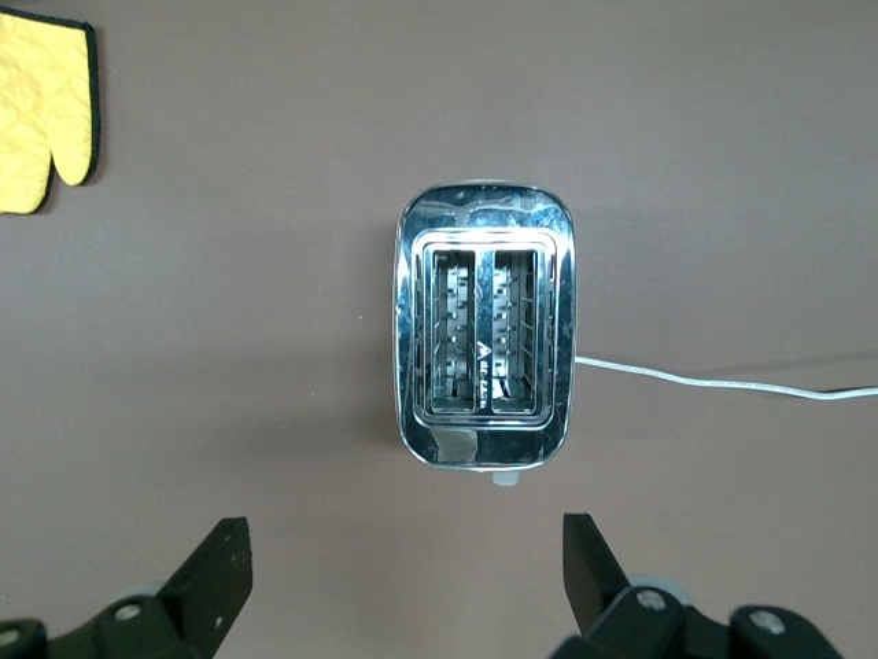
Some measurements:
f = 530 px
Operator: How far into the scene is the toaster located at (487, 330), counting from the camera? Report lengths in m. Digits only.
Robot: 0.452
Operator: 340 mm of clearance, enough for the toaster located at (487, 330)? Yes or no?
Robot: Yes
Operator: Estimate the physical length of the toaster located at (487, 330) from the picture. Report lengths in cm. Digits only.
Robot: 24.7
